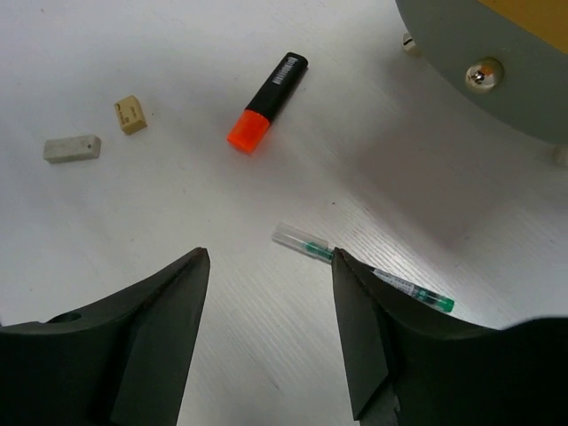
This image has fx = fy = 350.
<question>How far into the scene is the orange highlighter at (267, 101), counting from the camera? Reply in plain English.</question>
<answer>From where the picture was taken, the orange highlighter at (267, 101) is about 305 mm away.</answer>
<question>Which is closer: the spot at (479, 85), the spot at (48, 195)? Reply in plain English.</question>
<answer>Of the spot at (479, 85) and the spot at (48, 195), nearest the camera position is the spot at (479, 85).</answer>
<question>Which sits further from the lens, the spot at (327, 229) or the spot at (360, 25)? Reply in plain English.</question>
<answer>Checking the spot at (360, 25) against the spot at (327, 229), the farther from the camera turns out to be the spot at (360, 25).</answer>
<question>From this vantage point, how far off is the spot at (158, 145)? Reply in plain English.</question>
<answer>The estimated depth of the spot at (158, 145) from the camera is 330 mm.</answer>
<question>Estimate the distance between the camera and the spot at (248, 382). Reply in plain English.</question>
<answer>From where the picture was taken, the spot at (248, 382) is about 253 mm away.</answer>
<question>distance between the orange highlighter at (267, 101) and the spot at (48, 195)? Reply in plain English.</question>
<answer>As the crow flies, the orange highlighter at (267, 101) to the spot at (48, 195) is 231 mm.</answer>
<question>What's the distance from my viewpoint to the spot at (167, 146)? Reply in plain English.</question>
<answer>Along the camera's viewing axis, the spot at (167, 146) is 327 mm out.</answer>
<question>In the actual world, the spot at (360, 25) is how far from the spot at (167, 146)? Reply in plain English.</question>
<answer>Straight-line distance, the spot at (360, 25) to the spot at (167, 146): 219 mm.</answer>
